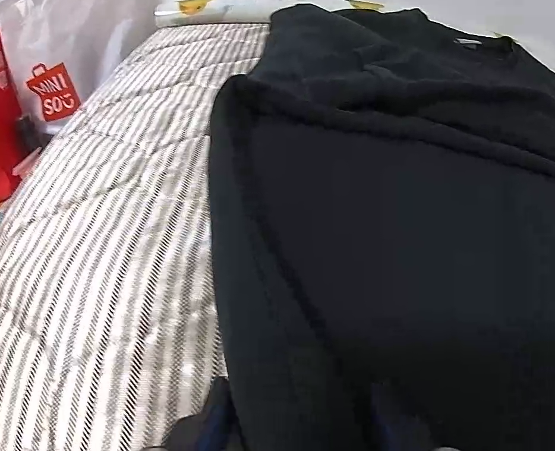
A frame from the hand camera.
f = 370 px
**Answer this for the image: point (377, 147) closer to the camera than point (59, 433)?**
No.

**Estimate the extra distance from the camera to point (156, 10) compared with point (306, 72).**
The range offset of point (156, 10) beyond point (306, 72) is 200 millimeters.

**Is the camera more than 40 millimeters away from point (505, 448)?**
Yes.

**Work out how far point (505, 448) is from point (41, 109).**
The distance separating point (505, 448) and point (41, 109) is roughly 645 millimeters.

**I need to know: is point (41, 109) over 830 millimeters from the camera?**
No.

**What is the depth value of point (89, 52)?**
The distance from the camera to point (89, 52) is 429 millimeters.

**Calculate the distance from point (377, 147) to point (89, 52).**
distance from point (377, 147) to point (89, 52) is roughly 446 millimeters

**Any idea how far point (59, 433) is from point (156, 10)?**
Point (59, 433) and point (156, 10) sit about 548 millimeters from each other.

